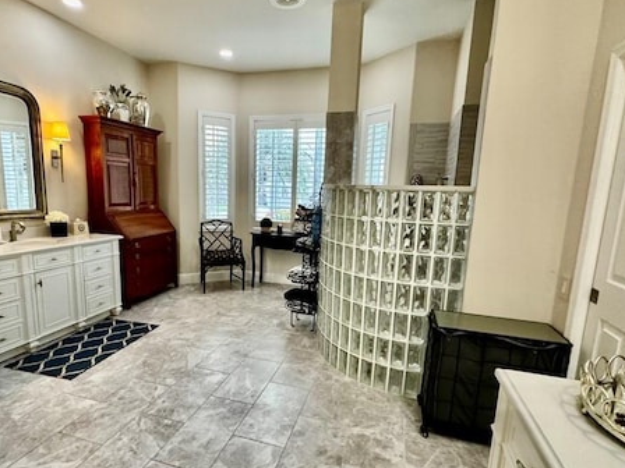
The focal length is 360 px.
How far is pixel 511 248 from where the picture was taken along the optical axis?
212cm

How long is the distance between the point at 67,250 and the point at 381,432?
115 inches

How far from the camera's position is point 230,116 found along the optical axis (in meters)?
4.91

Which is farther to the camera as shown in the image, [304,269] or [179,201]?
[179,201]

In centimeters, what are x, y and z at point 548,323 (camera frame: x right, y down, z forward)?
(132, 51, 210)

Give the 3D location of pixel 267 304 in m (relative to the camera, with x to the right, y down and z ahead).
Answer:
(-0.56, 0.85, 4.18)

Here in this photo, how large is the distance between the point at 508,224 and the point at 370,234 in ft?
2.62

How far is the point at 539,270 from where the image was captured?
2107 mm

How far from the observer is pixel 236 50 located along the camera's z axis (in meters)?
4.13

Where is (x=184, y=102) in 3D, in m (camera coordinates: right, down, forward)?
(-1.67, -1.69, 4.55)

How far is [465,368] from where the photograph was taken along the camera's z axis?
195 centimetres

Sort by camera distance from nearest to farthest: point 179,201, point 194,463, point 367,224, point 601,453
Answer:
point 601,453 → point 194,463 → point 367,224 → point 179,201

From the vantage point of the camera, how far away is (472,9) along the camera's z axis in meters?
3.17

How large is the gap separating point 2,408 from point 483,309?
2.98 m

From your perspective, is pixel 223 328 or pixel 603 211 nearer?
pixel 603 211

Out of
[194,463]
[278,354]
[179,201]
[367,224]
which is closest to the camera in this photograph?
[194,463]

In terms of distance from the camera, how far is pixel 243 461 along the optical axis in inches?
68.8

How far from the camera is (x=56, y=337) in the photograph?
2934 mm

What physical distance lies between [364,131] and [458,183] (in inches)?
66.0

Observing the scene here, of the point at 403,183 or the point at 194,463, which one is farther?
the point at 403,183

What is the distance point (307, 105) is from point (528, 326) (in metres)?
3.70

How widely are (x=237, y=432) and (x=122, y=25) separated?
3864 mm

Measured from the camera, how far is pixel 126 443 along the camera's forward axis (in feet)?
5.91
